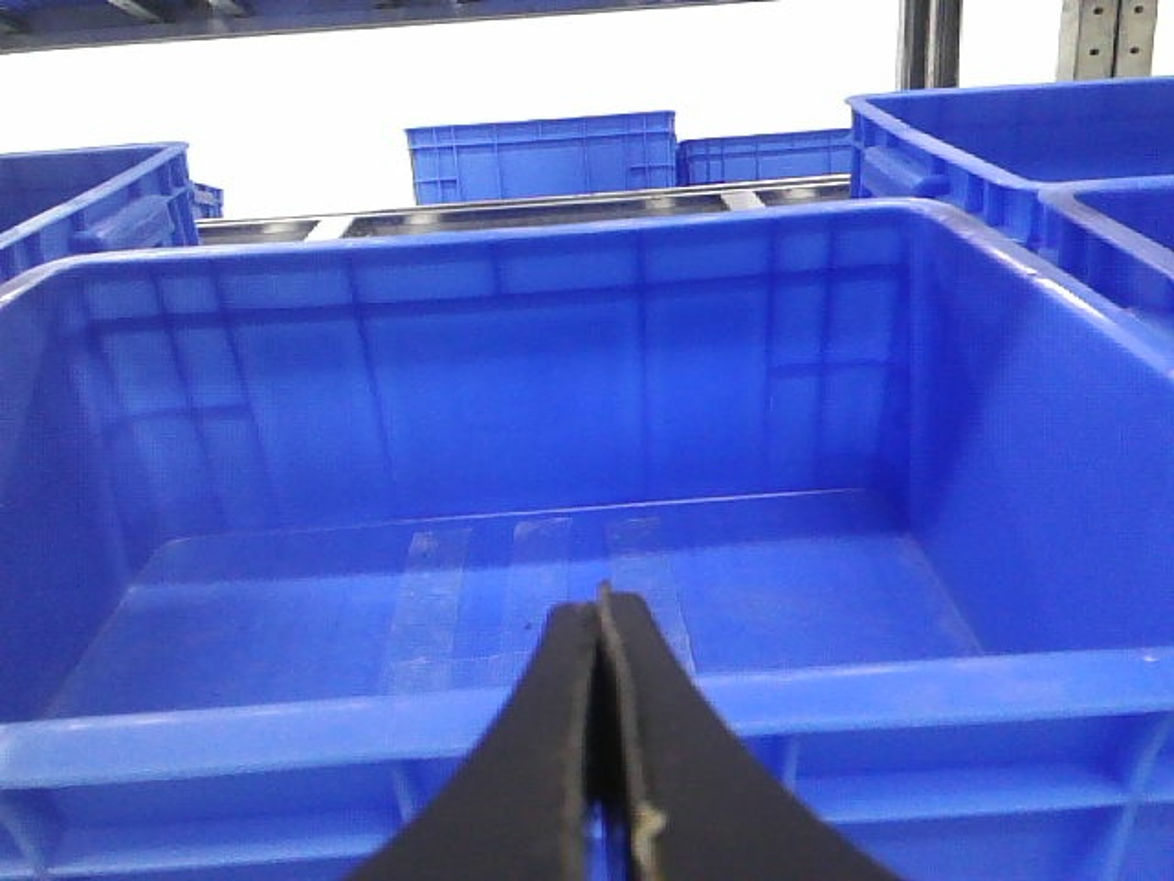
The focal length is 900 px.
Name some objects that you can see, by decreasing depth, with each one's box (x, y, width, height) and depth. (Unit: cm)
blue plastic bin: [679, 128, 174, 57]; 163.4 cm
blue plastic bin: [407, 112, 270, 92]; 135.1 cm
blue plastic bin: [849, 77, 325, 171]; 72.5 cm
blue plastic bin: [0, 143, 198, 138]; 72.2 cm
blue plastic bin: [0, 202, 1174, 679]; 48.6 cm
blue plastic bin: [1040, 176, 134, 169]; 36.5 cm

